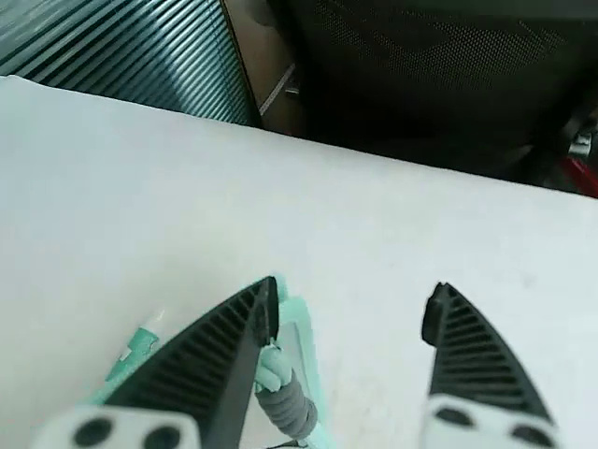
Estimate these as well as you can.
Comparing point x=574, y=379 with point x=263, y=296, the object at greater depth is point x=574, y=379.
Measured from the camera, the farther of point x=230, y=397 and point x=480, y=279 is point x=480, y=279.
